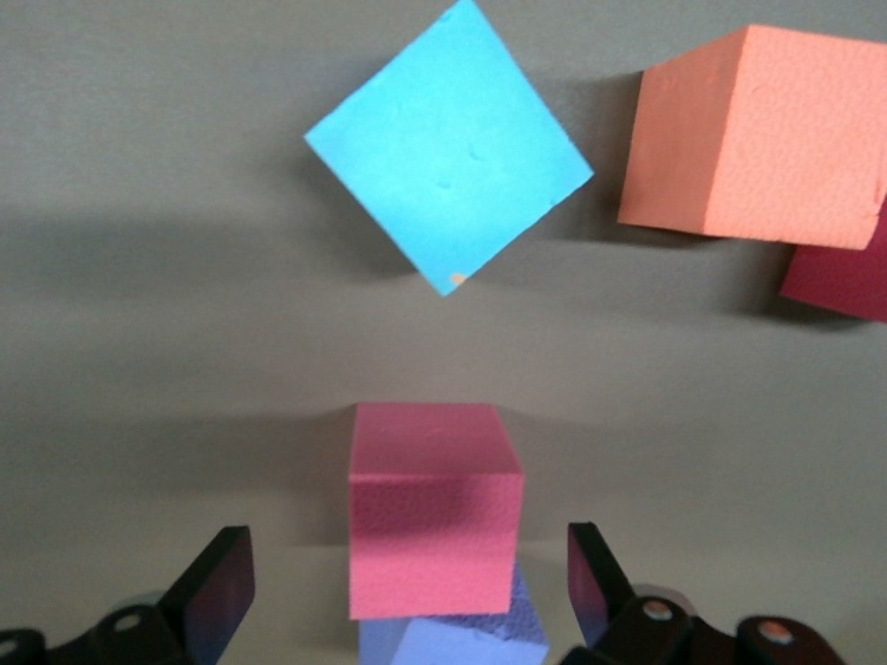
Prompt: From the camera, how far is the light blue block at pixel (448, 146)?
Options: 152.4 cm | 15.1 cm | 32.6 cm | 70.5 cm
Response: 15.1 cm

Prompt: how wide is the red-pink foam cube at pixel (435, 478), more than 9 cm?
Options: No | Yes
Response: No

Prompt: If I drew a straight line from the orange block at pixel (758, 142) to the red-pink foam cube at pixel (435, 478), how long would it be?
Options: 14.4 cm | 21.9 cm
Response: 14.4 cm

